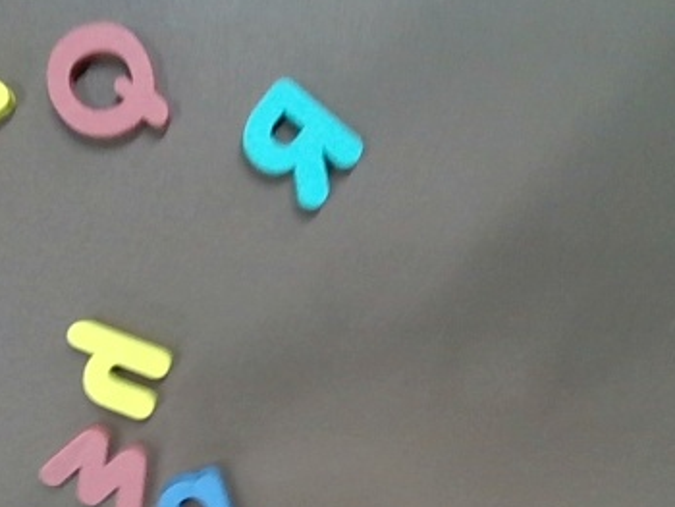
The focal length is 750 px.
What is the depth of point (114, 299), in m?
0.24
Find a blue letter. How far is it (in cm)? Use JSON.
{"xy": [323, 143], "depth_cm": 22.6}
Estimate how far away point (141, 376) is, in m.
0.24
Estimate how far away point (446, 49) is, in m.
0.23
